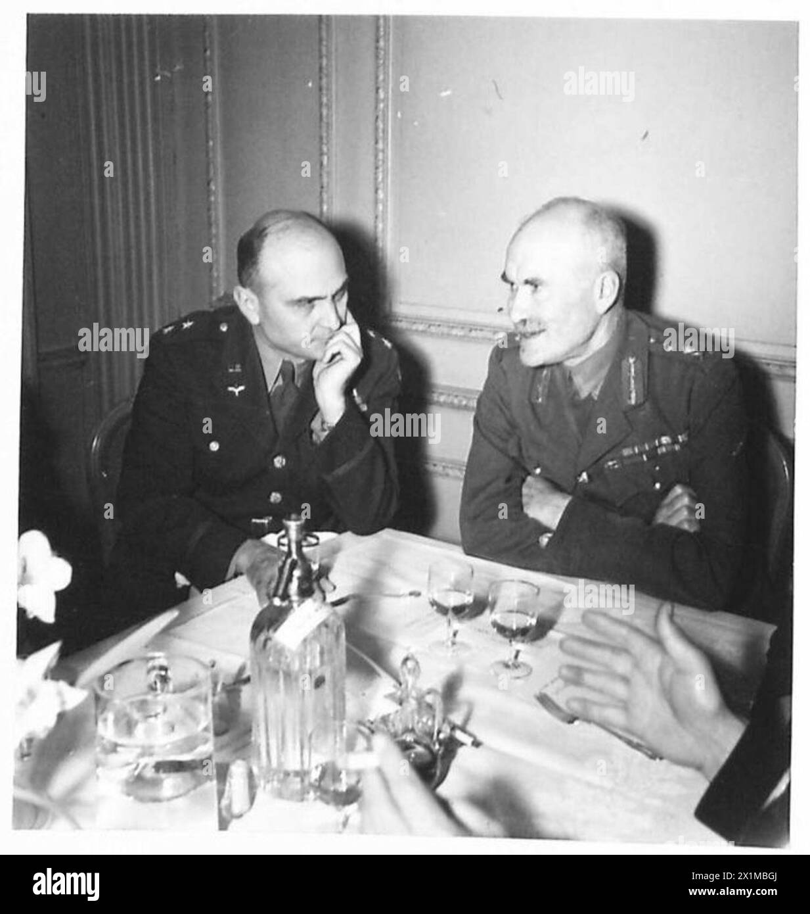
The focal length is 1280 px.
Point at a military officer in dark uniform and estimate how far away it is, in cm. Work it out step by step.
Location: (254, 425)
Edge pixels: (131, 620), (339, 246)
Size in pixels = √((339 - 131)² + (620 - 246)²) = 428 px
Physical size ≈ 68.5 cm
Depth = focal length × physical size / size in pixels = 1280 × 68.5 / 428 = 204.9 cm
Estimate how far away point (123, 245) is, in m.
2.155
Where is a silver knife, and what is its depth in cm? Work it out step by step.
Location: (125, 648)
Edge pixels: (76, 684), (178, 609)
Size in pixels = √((178 - 76)² + (684 - 609)²) = 127 px
Physical size ≈ 15.6 cm
Depth = focal length × physical size / size in pixels = 1280 × 15.6 / 127 = 157.2 cm
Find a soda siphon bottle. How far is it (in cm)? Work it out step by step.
Location: (297, 680)
Edge pixels: (294, 798), (297, 515)
Size in pixels = √((297 - 294)² + (798 - 515)²) = 283 px
Physical size ≈ 31.1 cm
Depth = focal length × physical size / size in pixels = 1280 × 31.1 / 283 = 140.7 cm
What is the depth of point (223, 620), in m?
1.667
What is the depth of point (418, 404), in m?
2.130
